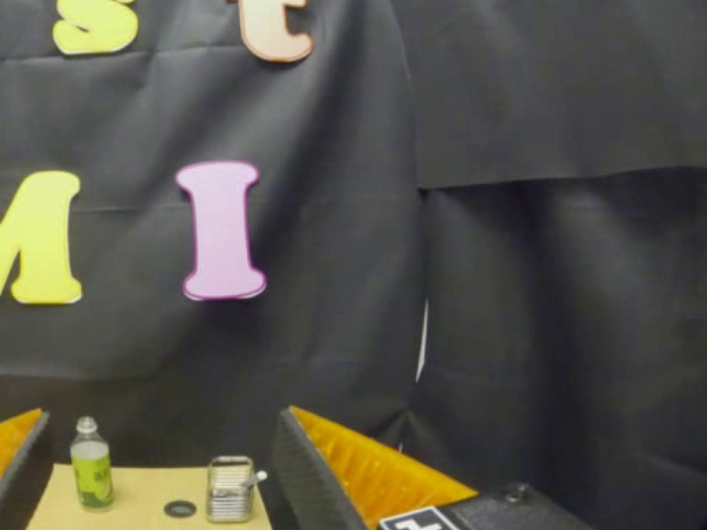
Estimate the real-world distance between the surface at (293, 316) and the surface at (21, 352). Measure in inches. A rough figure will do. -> 23 inches
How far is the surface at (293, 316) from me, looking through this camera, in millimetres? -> 966 millimetres
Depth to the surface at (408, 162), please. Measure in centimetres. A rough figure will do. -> 106 centimetres
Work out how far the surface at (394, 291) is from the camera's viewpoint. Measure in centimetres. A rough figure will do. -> 104 centimetres
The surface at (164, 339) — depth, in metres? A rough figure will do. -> 0.84 metres
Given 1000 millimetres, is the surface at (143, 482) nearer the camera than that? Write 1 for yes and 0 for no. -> 1
